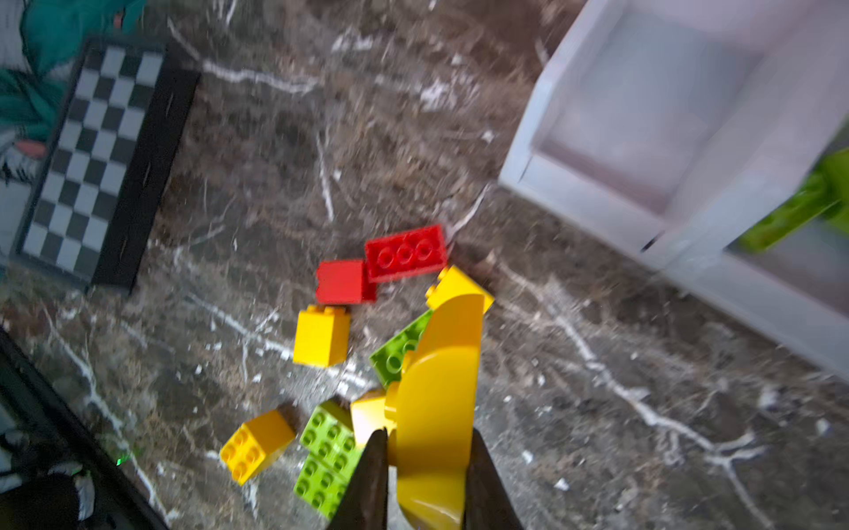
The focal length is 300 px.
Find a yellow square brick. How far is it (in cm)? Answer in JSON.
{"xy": [323, 323], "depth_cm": 23.9}
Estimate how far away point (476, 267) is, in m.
0.246
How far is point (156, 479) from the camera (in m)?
0.296
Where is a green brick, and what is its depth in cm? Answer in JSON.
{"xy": [319, 486], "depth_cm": 23.6}
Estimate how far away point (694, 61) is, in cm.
22.2
